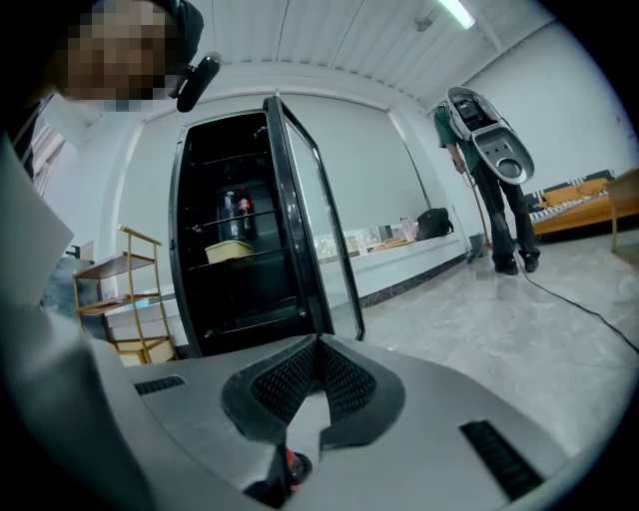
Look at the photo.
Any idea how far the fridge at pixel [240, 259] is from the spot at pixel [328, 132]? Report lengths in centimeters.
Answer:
171.9 centimeters
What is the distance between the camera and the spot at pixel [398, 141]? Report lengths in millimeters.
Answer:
1736 millimeters
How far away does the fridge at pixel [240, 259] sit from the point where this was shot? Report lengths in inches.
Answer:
16.3 inches
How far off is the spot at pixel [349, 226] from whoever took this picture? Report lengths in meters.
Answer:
1.302 meters
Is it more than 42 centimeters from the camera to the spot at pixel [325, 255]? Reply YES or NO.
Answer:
YES
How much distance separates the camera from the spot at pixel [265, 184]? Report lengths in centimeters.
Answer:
72.4 centimeters
